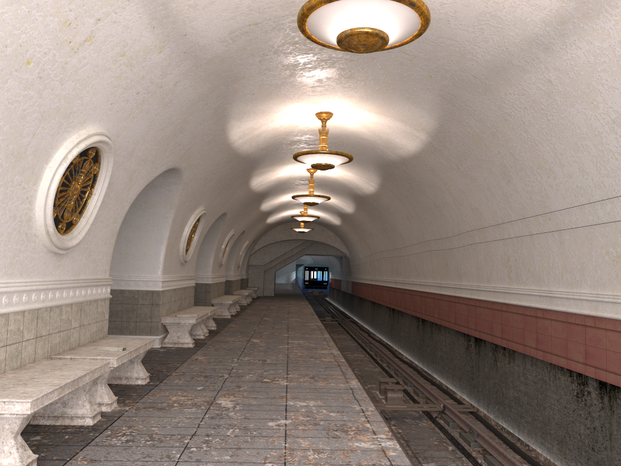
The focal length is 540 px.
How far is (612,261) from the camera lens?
5558 millimetres

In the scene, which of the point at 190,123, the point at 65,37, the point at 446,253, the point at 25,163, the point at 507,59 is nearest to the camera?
the point at 65,37

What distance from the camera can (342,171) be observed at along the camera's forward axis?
13535 mm

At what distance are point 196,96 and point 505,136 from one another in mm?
3810

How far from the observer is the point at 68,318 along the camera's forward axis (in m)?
5.43

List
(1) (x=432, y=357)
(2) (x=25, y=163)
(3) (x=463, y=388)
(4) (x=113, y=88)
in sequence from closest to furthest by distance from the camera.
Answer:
(2) (x=25, y=163), (4) (x=113, y=88), (3) (x=463, y=388), (1) (x=432, y=357)

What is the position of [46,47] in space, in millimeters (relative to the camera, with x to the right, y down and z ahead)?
(-1797, -1260, 3658)

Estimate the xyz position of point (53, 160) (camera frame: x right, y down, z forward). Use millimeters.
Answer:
(-2154, -608, 4510)

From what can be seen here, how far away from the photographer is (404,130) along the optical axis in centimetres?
880

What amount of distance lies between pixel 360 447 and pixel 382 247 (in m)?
14.3

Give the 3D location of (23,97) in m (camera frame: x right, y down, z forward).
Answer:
(-2.00, -0.95, 3.75)

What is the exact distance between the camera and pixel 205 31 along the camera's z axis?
511cm

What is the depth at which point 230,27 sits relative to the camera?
5.26 m

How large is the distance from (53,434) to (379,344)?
14820 millimetres

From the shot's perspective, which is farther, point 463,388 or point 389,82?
point 463,388

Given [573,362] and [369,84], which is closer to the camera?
[573,362]

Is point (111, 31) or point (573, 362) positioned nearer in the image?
point (111, 31)

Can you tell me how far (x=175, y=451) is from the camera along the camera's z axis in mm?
3997

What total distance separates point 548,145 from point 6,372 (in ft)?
18.8

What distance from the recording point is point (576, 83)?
16.2 feet

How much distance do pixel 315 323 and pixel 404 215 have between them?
3.78m

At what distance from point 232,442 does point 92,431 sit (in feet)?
3.91

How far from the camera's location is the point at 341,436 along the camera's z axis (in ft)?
14.7
